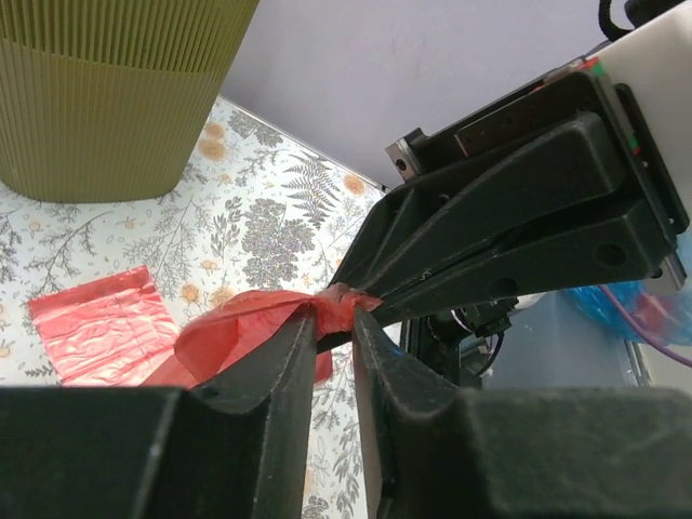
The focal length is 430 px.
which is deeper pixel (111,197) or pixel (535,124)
pixel (111,197)
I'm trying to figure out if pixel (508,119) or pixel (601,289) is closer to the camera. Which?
pixel (508,119)
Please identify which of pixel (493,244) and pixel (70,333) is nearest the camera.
pixel (493,244)
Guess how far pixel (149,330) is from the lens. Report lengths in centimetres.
43.5 cm
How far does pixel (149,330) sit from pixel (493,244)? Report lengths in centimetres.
39.0 cm
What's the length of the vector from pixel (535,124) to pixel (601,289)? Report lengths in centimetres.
80.0 cm
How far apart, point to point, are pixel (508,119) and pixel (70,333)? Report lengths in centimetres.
42.0 cm
